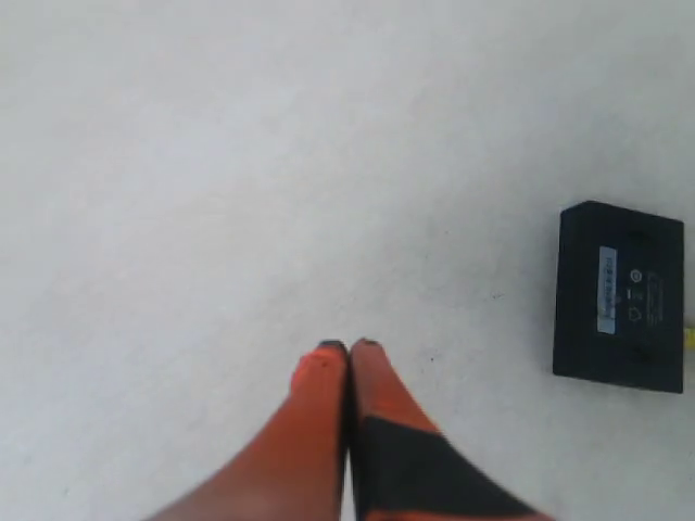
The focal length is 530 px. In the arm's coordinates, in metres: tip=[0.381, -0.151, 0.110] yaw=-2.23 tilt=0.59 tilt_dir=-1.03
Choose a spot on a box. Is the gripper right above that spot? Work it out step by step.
Box: pixel (620, 295)
Going straight down, the gripper lands at: (282, 358)
Gap right in the picture ≈ 0.148 m
Gap up in the picture ≈ 0.029 m
Picture right, in the arm's axes = (cos(yaw), sin(yaw)) = (cos(-2.23), sin(-2.23)) = (-0.612, -0.790)
Picture up, in the arm's axes = (-sin(yaw), cos(yaw)) = (0.790, -0.612)
Move = gap right × picture right + gap up × picture up = 0.148 × (-0.612, -0.790) + 0.029 × (0.790, -0.612) = (-0.068, -0.135) m
New position = tip + move = (0.381, -0.151) + (-0.068, -0.135) = (0.313, -0.286) m
Length of the move = √((-0.068)² + (-0.135)²) = 0.151 m
Lined up (within 0.02 m)? 0.151 ≥ 0.02, so no
